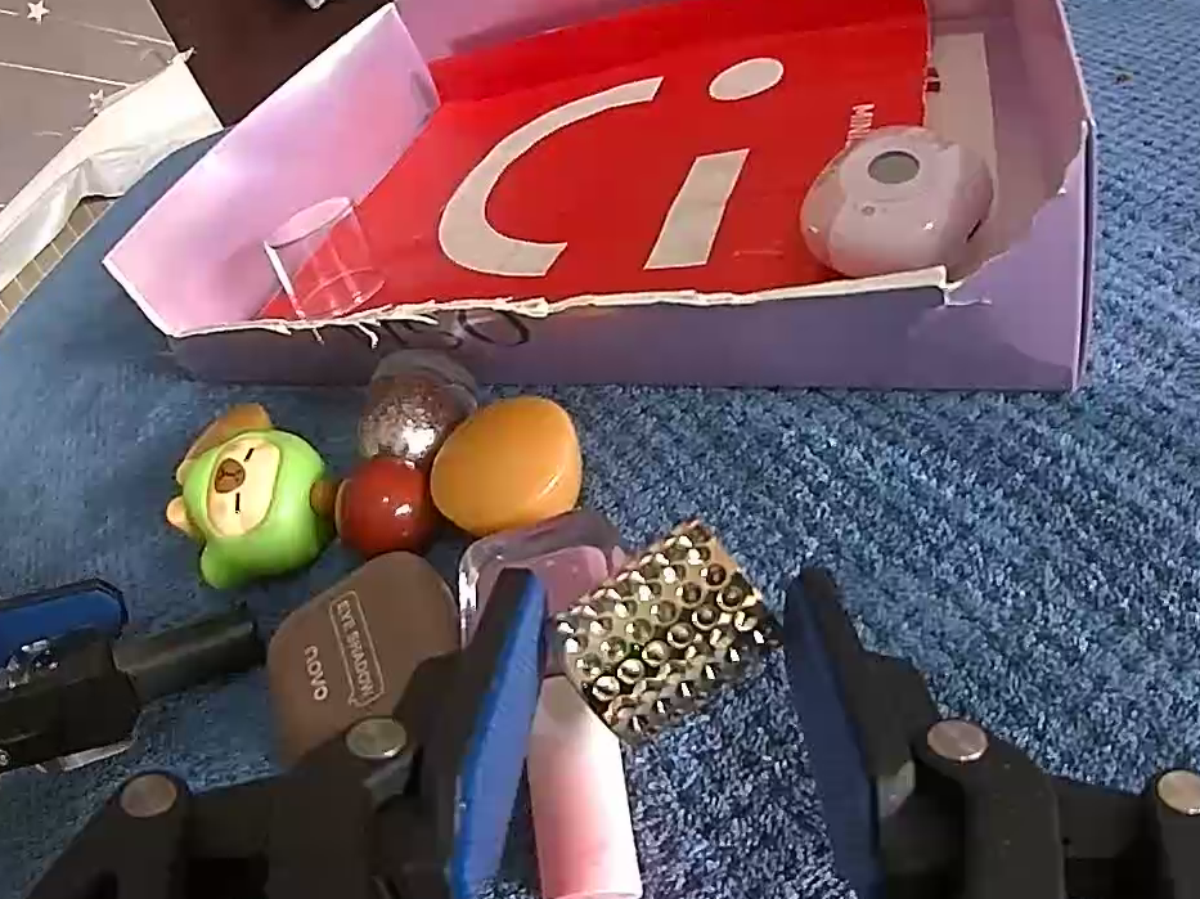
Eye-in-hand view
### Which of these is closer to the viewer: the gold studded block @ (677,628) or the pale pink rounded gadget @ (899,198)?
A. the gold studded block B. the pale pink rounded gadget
A

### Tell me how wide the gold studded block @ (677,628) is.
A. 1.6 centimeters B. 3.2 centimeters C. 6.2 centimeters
B

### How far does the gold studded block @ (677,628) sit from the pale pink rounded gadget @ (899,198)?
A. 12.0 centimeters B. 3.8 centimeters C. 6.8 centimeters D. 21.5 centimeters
A

